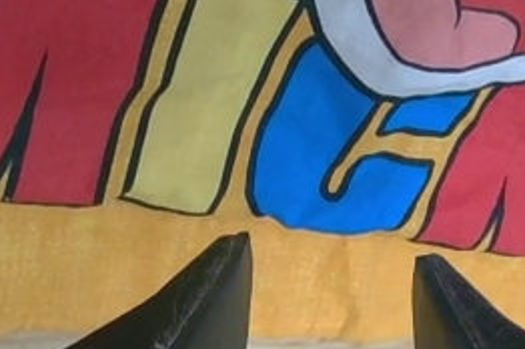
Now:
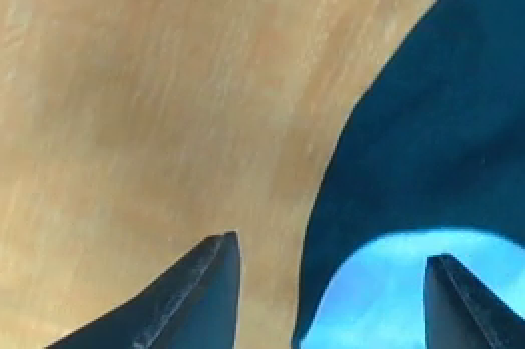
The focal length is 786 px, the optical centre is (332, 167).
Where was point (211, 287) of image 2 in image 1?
on the gripper
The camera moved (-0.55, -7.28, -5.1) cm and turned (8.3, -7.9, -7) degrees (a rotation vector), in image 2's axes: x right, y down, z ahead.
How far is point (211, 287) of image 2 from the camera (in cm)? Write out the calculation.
In image 1: it moves with the camera, so can't triangulate
Depth ~ 12.1 cm
